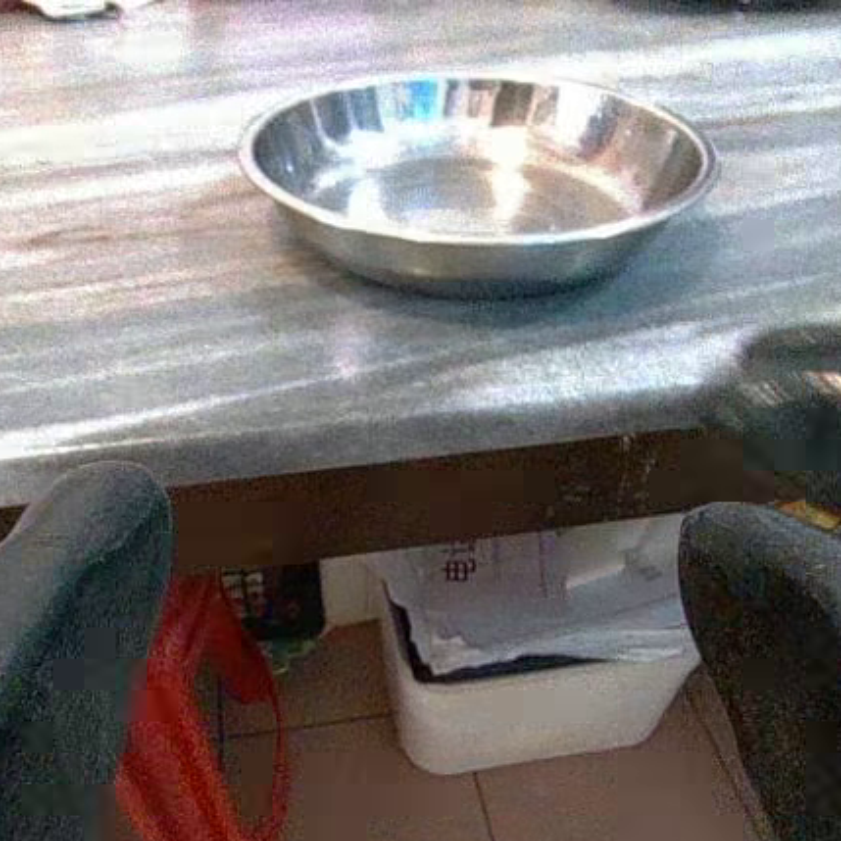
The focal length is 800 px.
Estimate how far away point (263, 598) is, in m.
0.986
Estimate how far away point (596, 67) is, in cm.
40.9
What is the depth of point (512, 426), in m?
0.210
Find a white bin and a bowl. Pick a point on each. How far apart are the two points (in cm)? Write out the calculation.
White bin: at (583, 706), depth ≈ 80.8 cm
Bowl: at (438, 185), depth ≈ 29.0 cm
Offset in the image plane ≈ 39.3 cm
Depth offset = 80.8 − 29.0 = 51.8 cm
Straight-line distance = √(offset in the image plane² + depth offset²) = √(39.3² + 51.8²) = 65.0 cm
